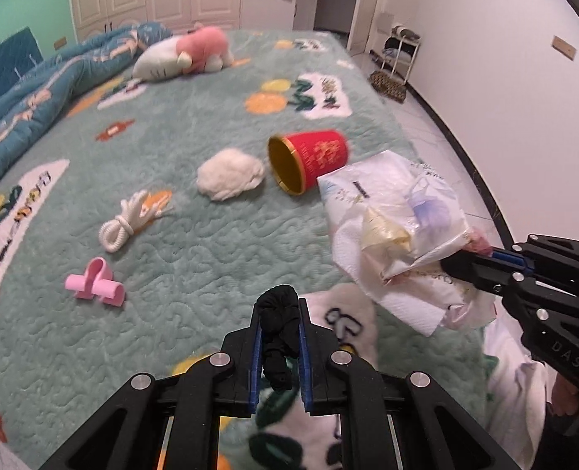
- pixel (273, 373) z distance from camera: 9.1 cm
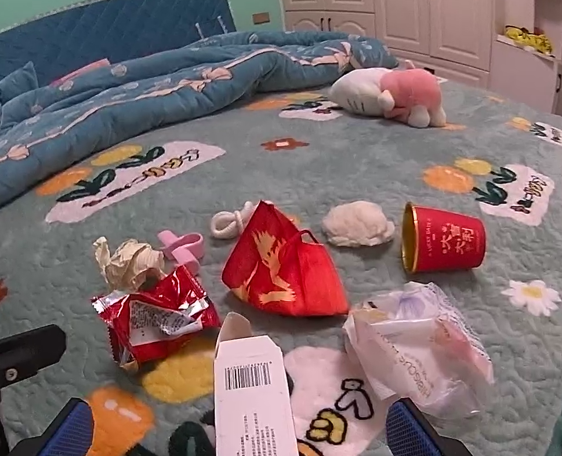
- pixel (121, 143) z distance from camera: 78.0 cm
